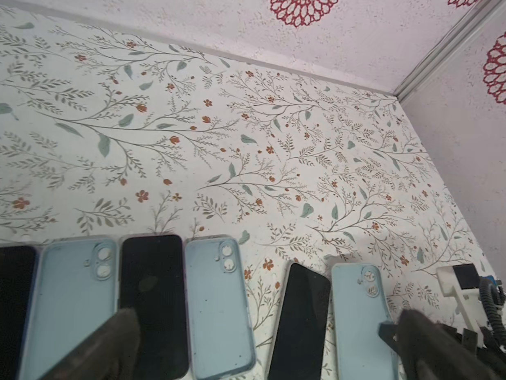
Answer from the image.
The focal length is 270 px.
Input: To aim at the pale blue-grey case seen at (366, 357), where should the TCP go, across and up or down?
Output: right 0.142 m, down 0.308 m
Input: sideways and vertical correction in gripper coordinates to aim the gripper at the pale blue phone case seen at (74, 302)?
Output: left 0.199 m, down 0.159 m
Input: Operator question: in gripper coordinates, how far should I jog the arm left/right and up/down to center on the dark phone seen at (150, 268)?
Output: left 0.135 m, down 0.157 m
